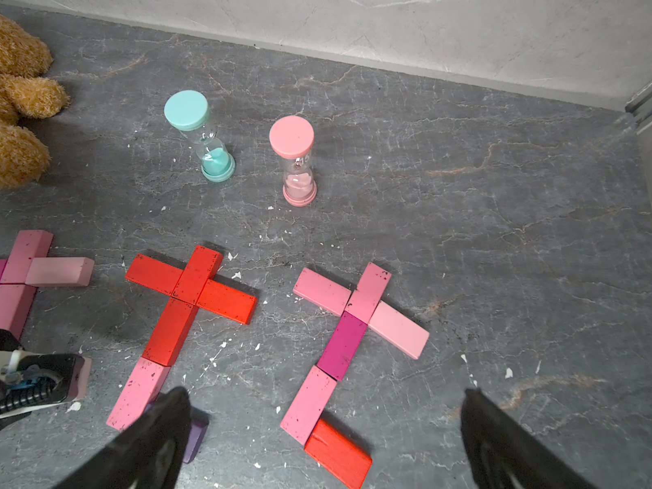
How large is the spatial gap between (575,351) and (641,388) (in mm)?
67

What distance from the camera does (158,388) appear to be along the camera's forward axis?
0.280 m

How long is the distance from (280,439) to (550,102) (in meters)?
0.556

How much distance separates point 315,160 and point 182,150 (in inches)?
7.30

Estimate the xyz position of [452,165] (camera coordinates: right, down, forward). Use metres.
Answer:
(0.173, -0.101, 0.372)

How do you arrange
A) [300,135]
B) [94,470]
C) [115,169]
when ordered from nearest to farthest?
1. [94,470]
2. [300,135]
3. [115,169]

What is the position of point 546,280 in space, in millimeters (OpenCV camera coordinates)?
(259, 39, 318)

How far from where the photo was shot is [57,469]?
10.30 inches

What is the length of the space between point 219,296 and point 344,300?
136mm

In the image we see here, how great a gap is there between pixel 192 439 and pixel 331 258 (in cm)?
21.6

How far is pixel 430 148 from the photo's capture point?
0.382m

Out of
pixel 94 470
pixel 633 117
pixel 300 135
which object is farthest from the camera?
pixel 633 117

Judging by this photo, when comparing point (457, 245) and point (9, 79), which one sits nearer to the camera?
point (457, 245)

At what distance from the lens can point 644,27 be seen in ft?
1.151

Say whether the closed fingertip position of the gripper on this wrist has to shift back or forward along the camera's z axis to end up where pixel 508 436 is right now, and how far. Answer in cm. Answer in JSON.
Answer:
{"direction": "back", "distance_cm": 2.4}

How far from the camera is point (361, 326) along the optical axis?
290 mm

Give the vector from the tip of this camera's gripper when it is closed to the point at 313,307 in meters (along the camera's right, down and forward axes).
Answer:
(-0.017, 0.016, 0.215)

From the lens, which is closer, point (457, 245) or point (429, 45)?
point (457, 245)

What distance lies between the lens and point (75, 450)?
26.7cm

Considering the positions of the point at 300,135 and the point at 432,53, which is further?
the point at 432,53

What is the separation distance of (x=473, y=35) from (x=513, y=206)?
0.247 m

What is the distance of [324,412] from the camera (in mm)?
275

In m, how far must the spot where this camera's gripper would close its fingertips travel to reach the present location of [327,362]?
0.194

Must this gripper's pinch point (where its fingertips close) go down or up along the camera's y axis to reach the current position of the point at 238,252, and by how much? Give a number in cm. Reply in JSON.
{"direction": "up", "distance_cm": 4.2}

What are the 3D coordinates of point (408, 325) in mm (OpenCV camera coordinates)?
(87, 80, 289)

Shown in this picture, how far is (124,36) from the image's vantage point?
1.524 feet

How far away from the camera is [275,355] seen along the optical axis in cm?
29.4
